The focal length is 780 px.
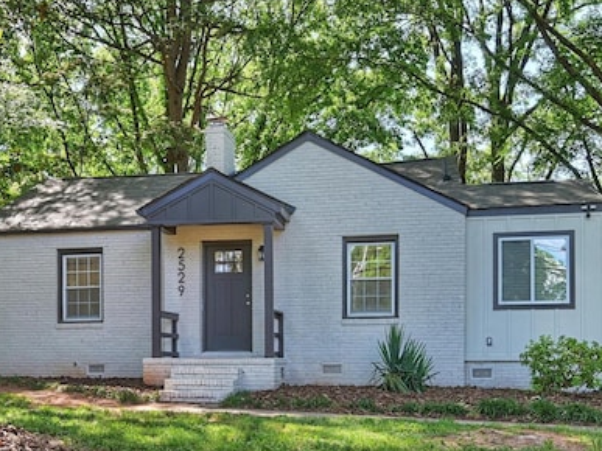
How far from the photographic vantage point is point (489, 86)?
2169cm

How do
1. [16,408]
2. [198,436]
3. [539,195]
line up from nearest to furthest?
1. [198,436]
2. [16,408]
3. [539,195]

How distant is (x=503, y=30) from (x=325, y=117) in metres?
5.92

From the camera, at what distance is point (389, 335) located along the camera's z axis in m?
13.2

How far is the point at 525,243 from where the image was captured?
13288 millimetres

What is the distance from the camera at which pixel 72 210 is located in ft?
49.8

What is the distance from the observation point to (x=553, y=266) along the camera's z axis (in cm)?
1315

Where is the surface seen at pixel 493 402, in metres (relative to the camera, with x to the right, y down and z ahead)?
(2.49, 2.29, 10.21)

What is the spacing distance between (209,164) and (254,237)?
1.69m

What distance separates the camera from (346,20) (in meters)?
19.9

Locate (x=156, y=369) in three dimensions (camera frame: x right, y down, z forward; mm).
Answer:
(-2421, 2407, 12880)

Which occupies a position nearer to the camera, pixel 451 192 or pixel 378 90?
pixel 451 192

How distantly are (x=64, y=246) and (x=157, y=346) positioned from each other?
3134 millimetres

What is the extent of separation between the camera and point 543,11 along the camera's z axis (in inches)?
804

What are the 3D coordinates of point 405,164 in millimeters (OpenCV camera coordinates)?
(2137, -1263, 16284)

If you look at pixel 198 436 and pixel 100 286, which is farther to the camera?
pixel 100 286

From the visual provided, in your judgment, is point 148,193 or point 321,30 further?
point 321,30

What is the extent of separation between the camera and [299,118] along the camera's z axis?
22.3m

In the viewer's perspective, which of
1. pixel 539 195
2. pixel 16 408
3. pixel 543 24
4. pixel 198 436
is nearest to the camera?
pixel 198 436

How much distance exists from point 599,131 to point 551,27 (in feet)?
9.44

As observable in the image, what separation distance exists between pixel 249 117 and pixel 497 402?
57.9ft

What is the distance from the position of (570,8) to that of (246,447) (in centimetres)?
1646

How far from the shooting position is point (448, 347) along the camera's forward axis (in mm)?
13194
